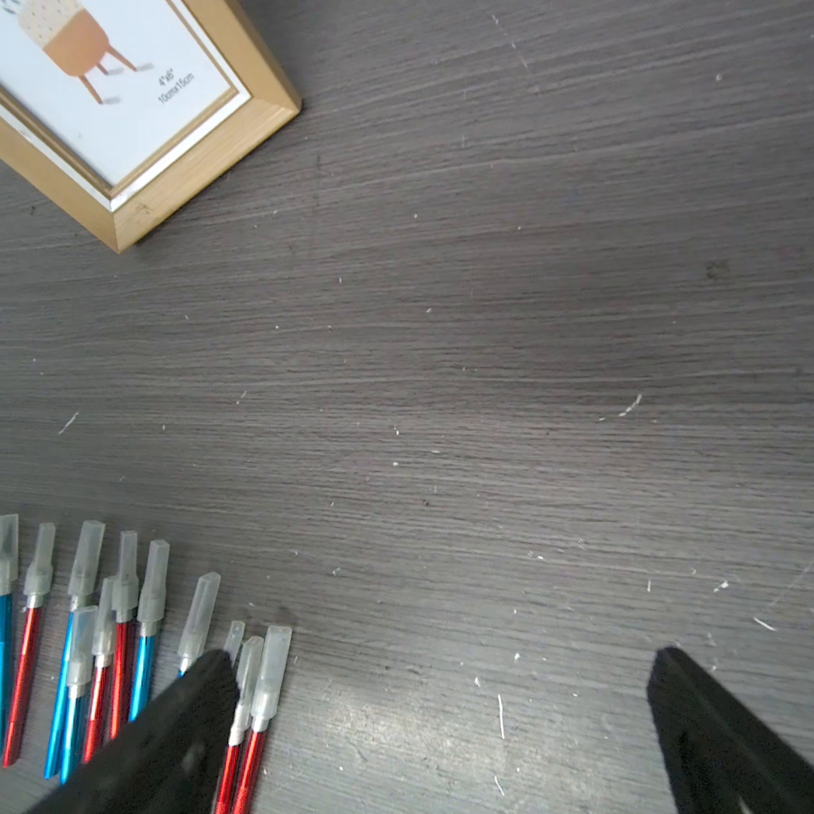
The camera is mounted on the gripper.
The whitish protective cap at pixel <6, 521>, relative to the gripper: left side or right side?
Left

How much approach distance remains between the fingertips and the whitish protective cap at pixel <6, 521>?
About 16.8 centimetres

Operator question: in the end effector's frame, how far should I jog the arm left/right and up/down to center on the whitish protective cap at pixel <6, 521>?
Left by 29.1 centimetres, then down by 10.3 centimetres

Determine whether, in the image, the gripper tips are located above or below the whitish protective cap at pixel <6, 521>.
Below

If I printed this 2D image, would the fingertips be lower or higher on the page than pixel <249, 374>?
Lower

